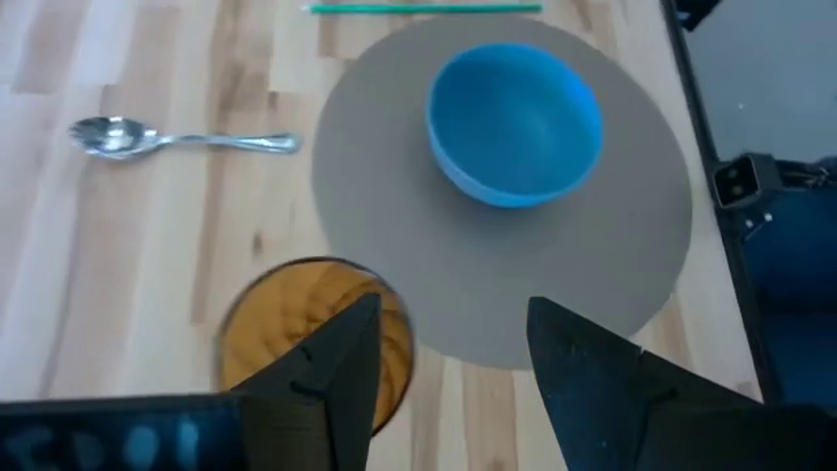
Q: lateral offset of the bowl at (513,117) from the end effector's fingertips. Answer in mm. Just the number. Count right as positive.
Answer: 78
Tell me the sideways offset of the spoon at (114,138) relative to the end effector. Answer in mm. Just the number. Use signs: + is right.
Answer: -271
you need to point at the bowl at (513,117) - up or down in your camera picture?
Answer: up
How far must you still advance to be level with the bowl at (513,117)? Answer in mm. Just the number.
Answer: 335
